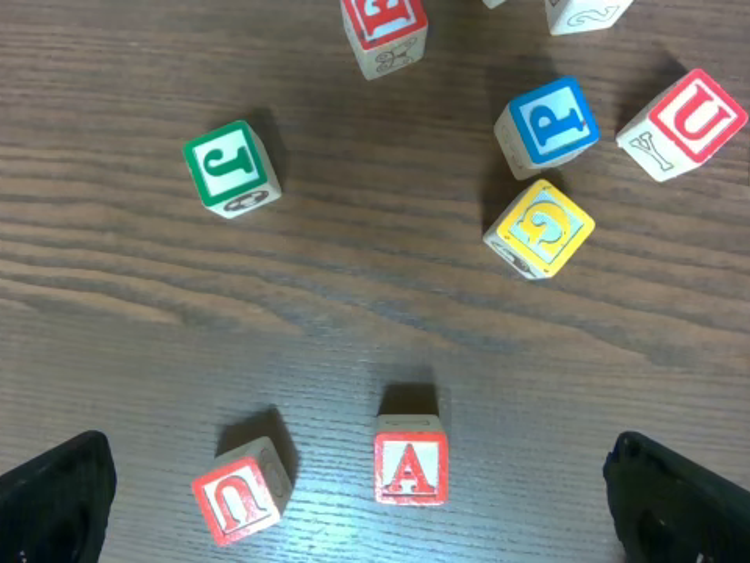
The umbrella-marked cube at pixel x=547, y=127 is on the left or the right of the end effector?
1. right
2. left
1
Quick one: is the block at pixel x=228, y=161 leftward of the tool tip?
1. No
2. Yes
2
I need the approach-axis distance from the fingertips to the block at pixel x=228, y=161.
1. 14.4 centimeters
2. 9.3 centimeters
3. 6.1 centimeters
1
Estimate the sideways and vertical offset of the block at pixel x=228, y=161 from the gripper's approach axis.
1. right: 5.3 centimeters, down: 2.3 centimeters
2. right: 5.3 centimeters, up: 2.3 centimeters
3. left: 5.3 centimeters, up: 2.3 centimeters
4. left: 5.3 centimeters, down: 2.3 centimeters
3
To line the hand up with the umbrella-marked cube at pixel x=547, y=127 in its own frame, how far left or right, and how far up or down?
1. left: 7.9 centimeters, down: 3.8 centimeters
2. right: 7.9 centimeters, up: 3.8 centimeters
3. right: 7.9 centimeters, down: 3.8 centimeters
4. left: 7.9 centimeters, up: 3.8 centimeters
2
